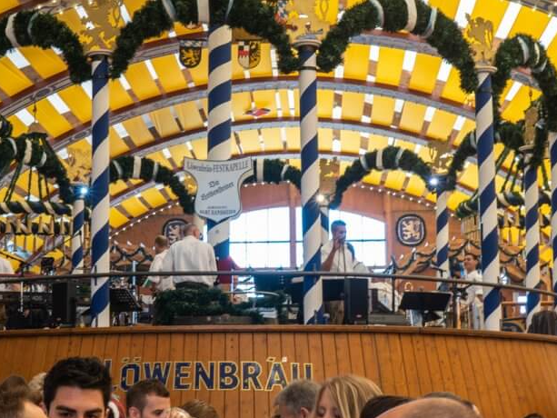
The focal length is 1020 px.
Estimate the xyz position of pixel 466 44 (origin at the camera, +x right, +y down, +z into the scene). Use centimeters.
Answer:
(206, -181, 1151)

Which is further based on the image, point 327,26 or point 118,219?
point 118,219

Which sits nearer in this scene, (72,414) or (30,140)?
(72,414)

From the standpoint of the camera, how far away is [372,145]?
95.4 ft

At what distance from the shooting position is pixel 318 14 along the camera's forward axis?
34.0ft

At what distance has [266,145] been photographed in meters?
30.0

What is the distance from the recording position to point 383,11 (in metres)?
11.1

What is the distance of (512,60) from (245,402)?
236 inches

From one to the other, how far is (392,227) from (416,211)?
893 mm

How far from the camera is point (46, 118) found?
22.9 m

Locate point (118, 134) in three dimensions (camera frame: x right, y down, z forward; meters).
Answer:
(-4.19, -1.94, 26.43)

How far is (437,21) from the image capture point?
11226 millimetres

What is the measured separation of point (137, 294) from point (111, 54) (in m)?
2.72

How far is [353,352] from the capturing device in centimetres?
814

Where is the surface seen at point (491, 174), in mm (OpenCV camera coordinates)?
(2272, -366, 11254)

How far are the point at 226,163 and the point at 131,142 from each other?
17783mm

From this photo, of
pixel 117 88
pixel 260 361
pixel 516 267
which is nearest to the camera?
pixel 260 361

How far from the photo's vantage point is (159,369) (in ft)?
26.2

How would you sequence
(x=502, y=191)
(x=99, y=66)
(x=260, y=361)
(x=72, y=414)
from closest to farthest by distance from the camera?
(x=72, y=414)
(x=260, y=361)
(x=99, y=66)
(x=502, y=191)

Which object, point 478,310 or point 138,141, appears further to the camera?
point 138,141

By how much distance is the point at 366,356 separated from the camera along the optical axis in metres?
8.14

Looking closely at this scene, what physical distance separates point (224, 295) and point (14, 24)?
172 inches

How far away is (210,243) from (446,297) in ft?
7.48
